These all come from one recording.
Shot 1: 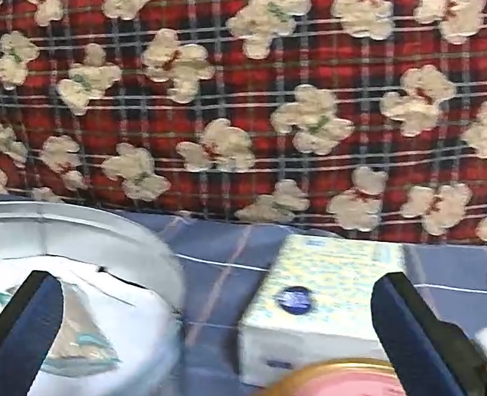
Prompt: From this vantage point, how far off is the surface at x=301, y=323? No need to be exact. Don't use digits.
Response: Twenty-four centimetres

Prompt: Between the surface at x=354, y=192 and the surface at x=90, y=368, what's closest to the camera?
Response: The surface at x=90, y=368

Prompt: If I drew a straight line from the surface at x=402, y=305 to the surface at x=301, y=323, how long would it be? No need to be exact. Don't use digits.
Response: Fifteen centimetres

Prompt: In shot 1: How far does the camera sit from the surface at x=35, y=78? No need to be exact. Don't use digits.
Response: Forty-six centimetres

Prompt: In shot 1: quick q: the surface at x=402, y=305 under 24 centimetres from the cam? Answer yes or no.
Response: Yes

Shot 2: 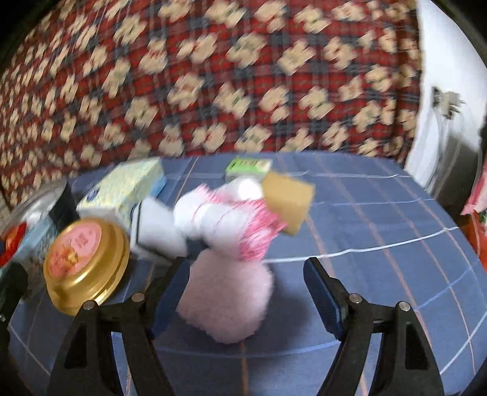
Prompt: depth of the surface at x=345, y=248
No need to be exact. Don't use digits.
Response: Nineteen centimetres

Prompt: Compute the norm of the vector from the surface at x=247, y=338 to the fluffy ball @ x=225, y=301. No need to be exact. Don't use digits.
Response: Four centimetres

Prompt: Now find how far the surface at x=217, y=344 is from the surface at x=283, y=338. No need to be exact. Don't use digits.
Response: Five centimetres

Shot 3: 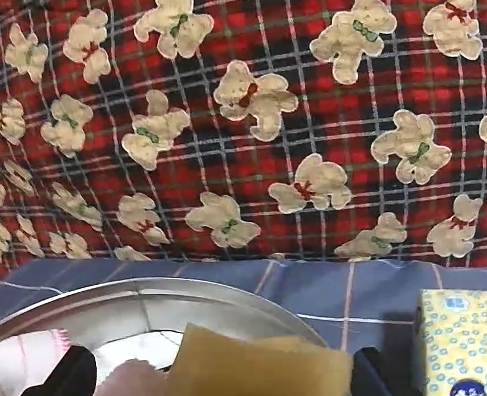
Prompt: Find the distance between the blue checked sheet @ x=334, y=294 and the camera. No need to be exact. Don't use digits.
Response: Thirty-one centimetres

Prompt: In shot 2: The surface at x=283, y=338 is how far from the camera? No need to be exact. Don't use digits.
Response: Twelve centimetres

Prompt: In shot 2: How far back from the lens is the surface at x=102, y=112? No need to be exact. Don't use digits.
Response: Twenty-nine centimetres

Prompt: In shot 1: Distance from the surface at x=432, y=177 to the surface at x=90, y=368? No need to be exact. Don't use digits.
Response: Thirty-eight centimetres

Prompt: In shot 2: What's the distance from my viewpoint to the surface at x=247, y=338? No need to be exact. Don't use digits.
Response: Twelve centimetres

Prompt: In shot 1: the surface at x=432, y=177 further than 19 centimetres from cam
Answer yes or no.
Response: Yes

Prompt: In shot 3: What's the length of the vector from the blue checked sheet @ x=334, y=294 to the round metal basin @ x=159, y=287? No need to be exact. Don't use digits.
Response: Sixteen centimetres

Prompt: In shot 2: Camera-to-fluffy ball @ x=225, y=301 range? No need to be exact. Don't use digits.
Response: Twelve centimetres

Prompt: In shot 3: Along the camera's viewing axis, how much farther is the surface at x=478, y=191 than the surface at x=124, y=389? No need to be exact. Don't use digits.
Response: Sixteen centimetres

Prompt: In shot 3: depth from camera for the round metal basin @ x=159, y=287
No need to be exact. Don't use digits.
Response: Twenty-five centimetres

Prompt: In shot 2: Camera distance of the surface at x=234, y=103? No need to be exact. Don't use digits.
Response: Thirty-five centimetres

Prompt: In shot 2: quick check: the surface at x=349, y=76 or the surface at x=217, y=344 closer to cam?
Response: The surface at x=217, y=344

